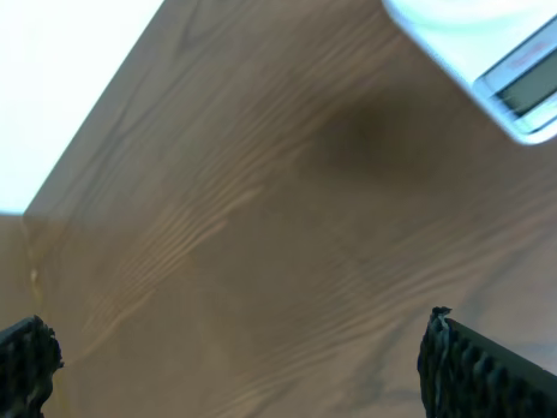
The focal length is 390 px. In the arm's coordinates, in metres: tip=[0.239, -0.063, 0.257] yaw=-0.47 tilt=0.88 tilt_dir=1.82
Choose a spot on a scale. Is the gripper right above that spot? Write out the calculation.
Scale: at (525, 49)
Spot straight below the gripper: (448, 291)
Gap right in the image ~ 0.065 m
Gap up in the image ~ 0.168 m
Image right, in the arm's axes = (cos(yaw), sin(yaw)) = (cos(-0.47), sin(-0.47)) = (0.892, -0.453)
Image up, in the arm's axes = (-sin(yaw), cos(yaw)) = (0.453, 0.892)
Move = gap right * image right + gap up * image up = 0.065 * (0.892, -0.453) + 0.168 * (0.453, 0.892) = (0.134, 0.120) m
Goal = tip + move = (0.239, -0.063) + (0.134, 0.120) = (0.373, 0.057) m
Length of the move = sqrt(0.134**2 + 0.120**2) = 0.180 m
Lined up (within 0.02 m)? 0.180 >= 0.02, so no
